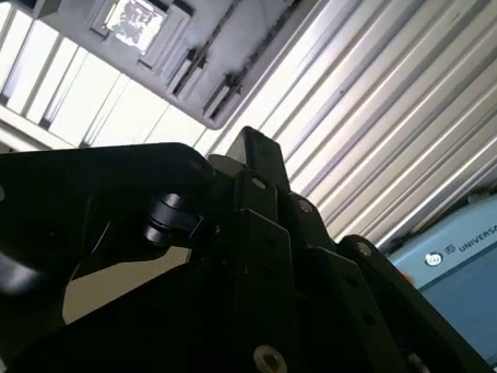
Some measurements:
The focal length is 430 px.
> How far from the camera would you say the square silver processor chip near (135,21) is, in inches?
12.8 inches.
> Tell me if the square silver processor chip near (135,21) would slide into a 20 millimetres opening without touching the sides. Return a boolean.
False
